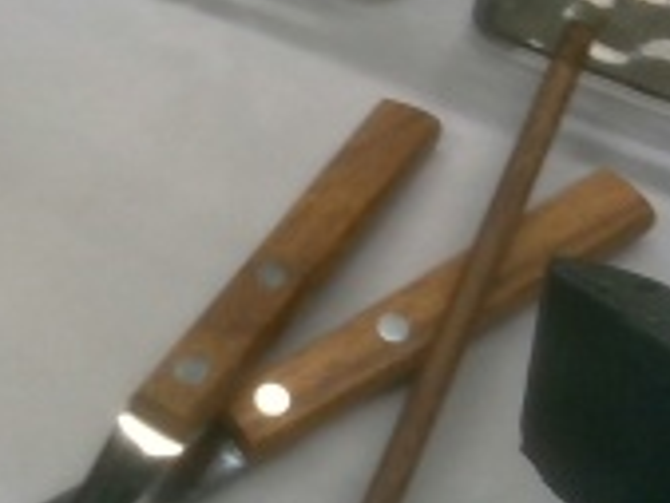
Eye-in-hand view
Query: If I drew a straight line from the cutlery at 235,322 to the point at 584,231, how long would it be? No need to be exact.
Result: Going straight from the cutlery at 235,322 to the point at 584,231 covers 74 mm.
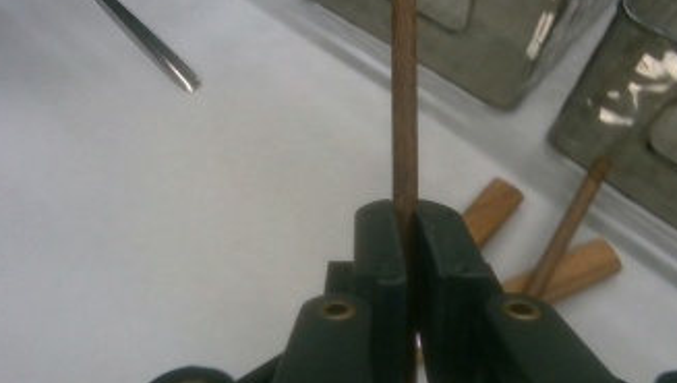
Query: If I drew a straight line from the chopstick at 402,81 to the point at 388,321, how long would it be? No need to be exact.
Result: Going straight from the chopstick at 402,81 to the point at 388,321 covers 47 mm.
